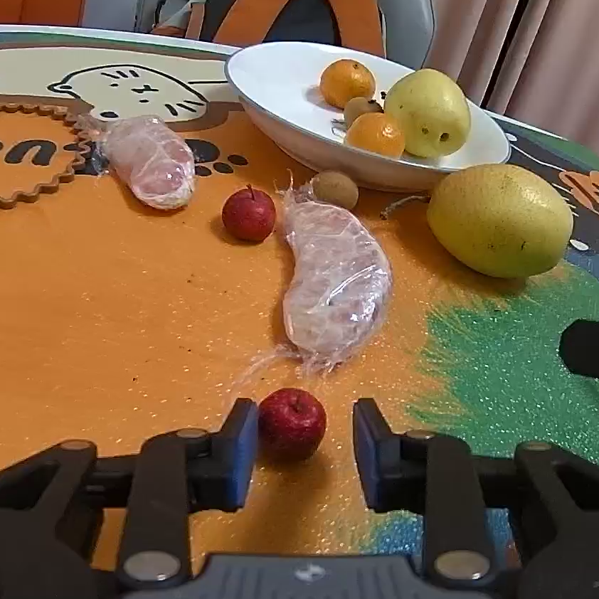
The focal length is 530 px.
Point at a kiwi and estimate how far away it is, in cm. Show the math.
Pixel: (338, 188)
Endpoints: (311, 180), (358, 195)
Size in the image = sqrt((358 - 311)^2 + (195 - 180)^2) = 49 px
Physical size ≈ 2.7 cm
Depth = focal length * physical size / size in the image = 530 * 2.7 / 49 = 29.2 cm
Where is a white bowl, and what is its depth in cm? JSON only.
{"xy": [285, 124], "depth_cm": 28.8}
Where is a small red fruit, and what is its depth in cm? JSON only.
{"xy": [292, 423], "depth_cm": 16.9}
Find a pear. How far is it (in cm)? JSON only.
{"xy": [429, 114], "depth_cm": 33.0}
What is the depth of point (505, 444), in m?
0.206
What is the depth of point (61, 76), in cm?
37.2
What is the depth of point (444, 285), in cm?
27.8
